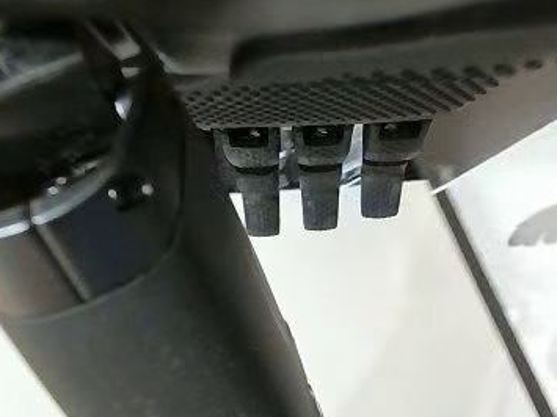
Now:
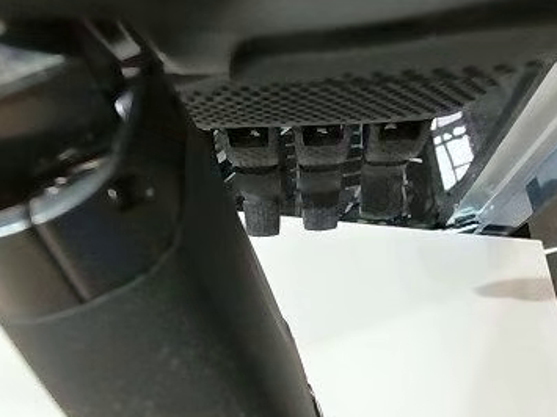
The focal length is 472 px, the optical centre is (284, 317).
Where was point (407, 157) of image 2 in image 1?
on the gripper
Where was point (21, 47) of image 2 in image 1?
on the gripper
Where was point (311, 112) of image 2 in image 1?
on the gripper
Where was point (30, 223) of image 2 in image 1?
on the gripper
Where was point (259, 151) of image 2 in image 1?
on the gripper
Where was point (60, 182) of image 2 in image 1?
on the gripper
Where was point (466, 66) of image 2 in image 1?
on the gripper
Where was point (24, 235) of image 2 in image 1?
on the gripper
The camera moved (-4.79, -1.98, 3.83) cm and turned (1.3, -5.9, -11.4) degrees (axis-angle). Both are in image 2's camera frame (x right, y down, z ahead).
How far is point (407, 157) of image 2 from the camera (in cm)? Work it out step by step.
Same point in image 1: it moves with the camera, so can't triangulate
Depth by eye ≈ 14.5 cm
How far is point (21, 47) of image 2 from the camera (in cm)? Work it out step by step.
Same point in image 1: it moves with the camera, so can't triangulate
Depth by eye ≈ 4.6 cm
